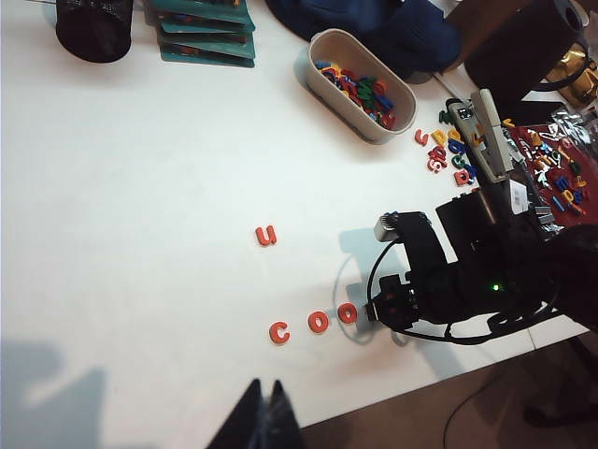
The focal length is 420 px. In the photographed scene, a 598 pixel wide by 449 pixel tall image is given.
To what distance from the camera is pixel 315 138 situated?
616mm

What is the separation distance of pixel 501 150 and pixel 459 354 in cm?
35.1

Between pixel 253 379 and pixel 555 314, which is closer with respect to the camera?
pixel 555 314

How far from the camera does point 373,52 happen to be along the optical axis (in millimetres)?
677

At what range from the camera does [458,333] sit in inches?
22.98

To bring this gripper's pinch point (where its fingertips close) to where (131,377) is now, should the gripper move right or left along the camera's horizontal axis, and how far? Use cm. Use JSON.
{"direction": "left", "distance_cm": 15.9}

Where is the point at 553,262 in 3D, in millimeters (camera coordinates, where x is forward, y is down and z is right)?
(321, 28, 185)

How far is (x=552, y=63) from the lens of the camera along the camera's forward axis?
77.2cm

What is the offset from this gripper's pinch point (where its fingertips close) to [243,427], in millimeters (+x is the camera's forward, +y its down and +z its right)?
(-13, 1, -3)

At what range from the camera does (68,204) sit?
44.6 centimetres

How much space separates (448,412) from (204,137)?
122.3 centimetres

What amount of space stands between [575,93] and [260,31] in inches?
28.32

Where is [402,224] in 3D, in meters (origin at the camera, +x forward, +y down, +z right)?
(0.477, -0.002, 0.107)

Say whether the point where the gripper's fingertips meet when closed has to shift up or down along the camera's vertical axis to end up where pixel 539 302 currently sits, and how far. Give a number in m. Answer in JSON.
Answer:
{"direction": "down", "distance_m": 0.022}

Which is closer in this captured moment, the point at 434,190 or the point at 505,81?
the point at 434,190

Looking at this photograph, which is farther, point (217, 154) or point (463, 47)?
point (463, 47)

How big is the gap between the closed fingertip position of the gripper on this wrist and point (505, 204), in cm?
33.2

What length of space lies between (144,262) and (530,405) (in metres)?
1.530

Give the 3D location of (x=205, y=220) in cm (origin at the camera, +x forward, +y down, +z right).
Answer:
(50.0, -0.6, -12.0)

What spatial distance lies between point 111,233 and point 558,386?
170.3 centimetres

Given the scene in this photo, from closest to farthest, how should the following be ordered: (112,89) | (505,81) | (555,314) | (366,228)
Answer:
(555,314)
(112,89)
(366,228)
(505,81)

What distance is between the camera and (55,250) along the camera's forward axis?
1.393 ft

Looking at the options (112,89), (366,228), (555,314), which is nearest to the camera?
(555,314)

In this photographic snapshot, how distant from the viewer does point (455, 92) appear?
2.611 ft

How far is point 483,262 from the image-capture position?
0.373 m

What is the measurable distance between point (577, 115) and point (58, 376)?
3.439 feet

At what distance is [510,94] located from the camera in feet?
2.696
